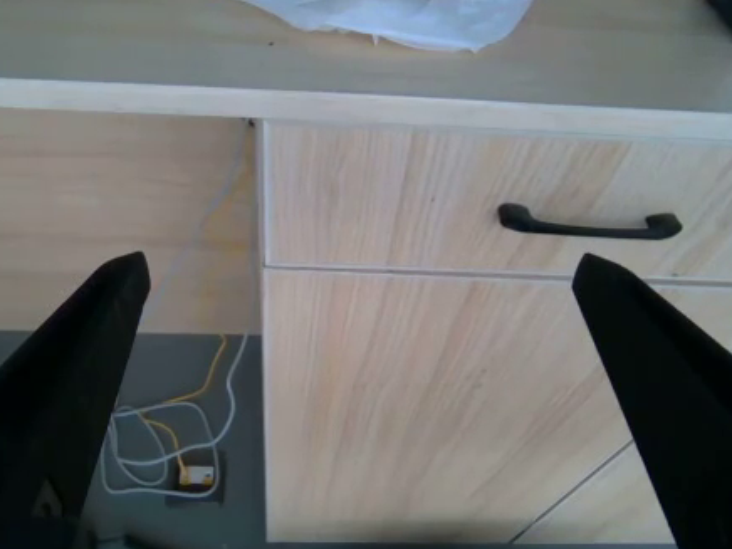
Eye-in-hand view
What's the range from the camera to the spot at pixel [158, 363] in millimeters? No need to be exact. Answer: 1165
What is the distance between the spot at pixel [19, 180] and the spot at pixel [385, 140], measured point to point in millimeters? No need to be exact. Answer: 810
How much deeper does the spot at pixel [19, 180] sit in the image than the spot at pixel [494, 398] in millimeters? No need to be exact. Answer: 304
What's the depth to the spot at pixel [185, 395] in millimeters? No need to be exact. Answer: 1131
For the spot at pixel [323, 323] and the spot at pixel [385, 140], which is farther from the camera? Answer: spot at pixel [323, 323]
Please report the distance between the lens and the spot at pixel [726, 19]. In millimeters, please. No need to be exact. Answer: 422
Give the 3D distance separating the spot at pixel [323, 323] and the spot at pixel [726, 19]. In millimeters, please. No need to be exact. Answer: 367
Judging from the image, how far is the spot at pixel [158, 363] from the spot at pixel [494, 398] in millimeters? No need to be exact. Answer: 823
